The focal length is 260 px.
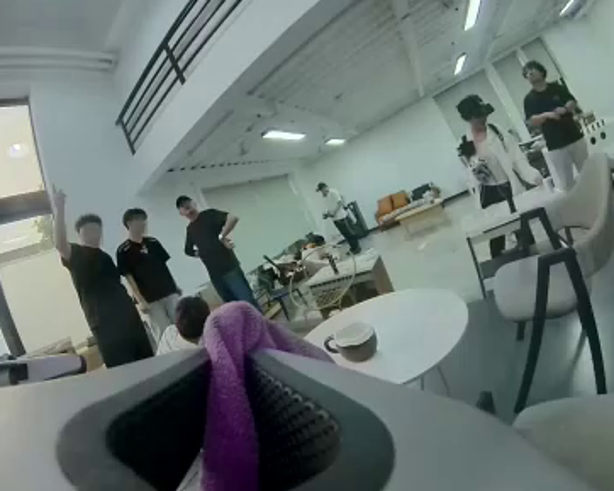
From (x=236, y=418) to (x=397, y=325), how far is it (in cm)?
61.4

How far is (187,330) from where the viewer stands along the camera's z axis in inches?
44.20

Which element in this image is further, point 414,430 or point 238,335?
point 238,335

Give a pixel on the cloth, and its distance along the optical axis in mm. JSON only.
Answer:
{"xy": [228, 456], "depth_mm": 87}

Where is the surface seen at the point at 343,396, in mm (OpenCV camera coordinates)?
(13, 47, 78)

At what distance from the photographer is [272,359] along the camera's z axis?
0.325ft

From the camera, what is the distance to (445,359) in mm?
459

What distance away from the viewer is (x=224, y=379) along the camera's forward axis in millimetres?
95

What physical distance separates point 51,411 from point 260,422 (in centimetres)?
7.9

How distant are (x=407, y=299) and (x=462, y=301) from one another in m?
0.166

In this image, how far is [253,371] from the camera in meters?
0.099

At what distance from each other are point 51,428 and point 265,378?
0.072 m

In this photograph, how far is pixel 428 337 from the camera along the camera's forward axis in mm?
533

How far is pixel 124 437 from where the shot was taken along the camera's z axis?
0.050 m

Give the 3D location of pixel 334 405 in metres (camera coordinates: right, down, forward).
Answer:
(0.010, 0.048, 0.074)

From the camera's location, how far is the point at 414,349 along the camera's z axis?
51.7cm

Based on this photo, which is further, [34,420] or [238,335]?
[238,335]

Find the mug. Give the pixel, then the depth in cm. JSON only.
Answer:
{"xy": [348, 338], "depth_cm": 57.3}
